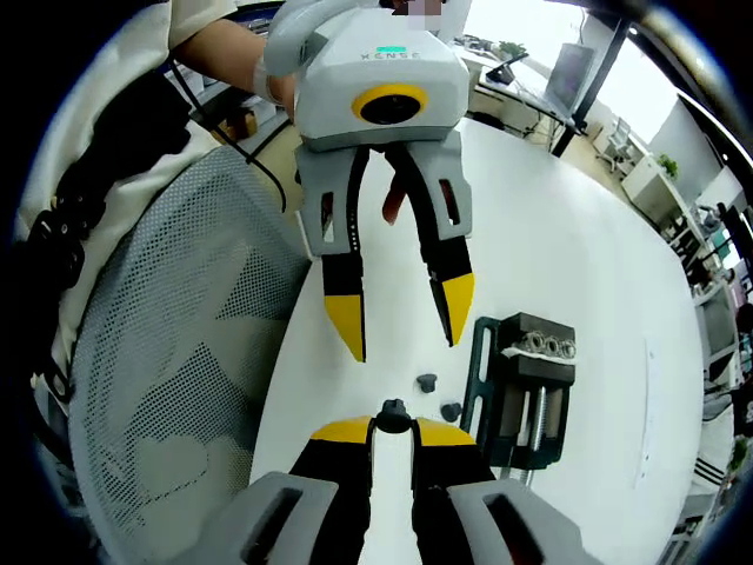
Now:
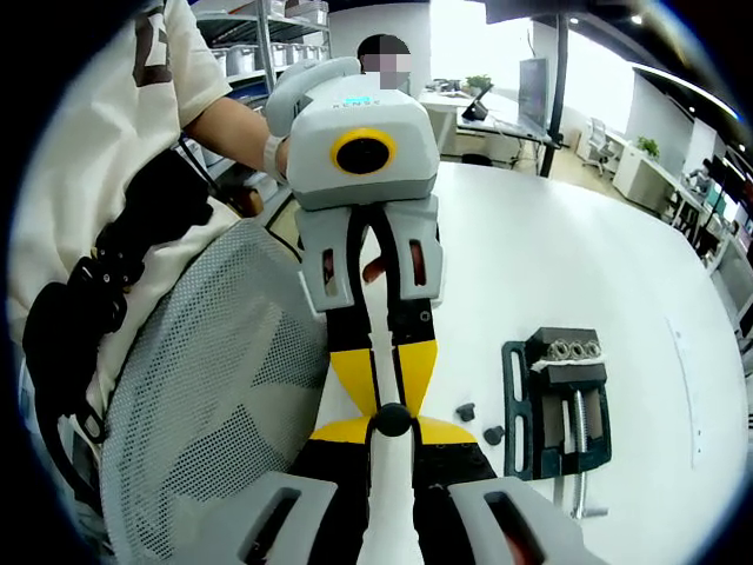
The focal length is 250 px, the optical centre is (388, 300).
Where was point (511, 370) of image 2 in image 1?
[480, 347]
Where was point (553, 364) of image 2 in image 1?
[525, 354]
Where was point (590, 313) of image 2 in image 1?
[571, 308]
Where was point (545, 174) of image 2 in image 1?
[557, 154]
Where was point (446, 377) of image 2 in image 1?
[413, 341]
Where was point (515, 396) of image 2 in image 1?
[480, 375]
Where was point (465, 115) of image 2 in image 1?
[489, 75]
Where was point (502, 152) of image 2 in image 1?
[519, 120]
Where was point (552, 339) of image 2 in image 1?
[529, 328]
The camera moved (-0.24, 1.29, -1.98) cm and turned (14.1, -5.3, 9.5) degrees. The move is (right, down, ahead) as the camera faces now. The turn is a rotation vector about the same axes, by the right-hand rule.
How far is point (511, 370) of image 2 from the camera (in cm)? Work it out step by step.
Same point in image 1: (480, 347)
Lens distortion: too large to triangulate
Estimated depth: about 23.3 cm
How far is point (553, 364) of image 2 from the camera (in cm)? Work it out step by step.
Same point in image 1: (525, 354)
Lens distortion: too large to triangulate
Estimated depth: about 19.2 cm
